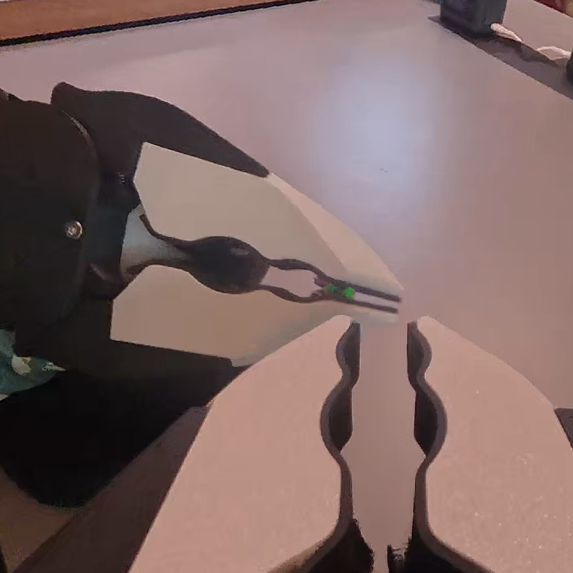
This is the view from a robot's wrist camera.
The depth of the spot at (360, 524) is 8.7 in.
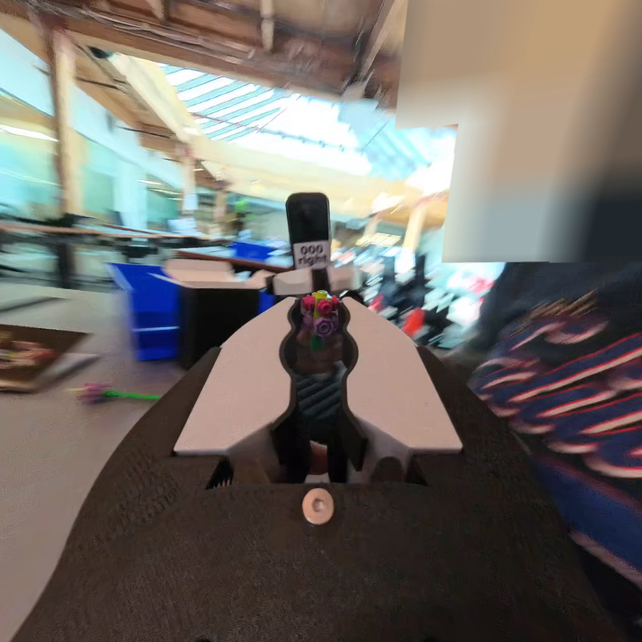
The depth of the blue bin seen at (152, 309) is 23.5 in.
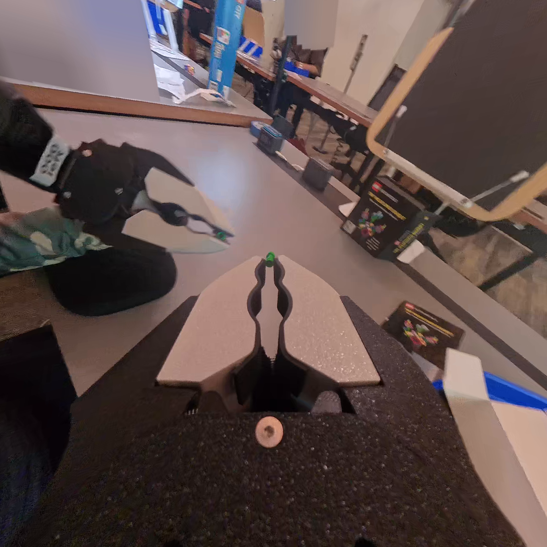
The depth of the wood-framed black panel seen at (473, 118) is 17.1 in.
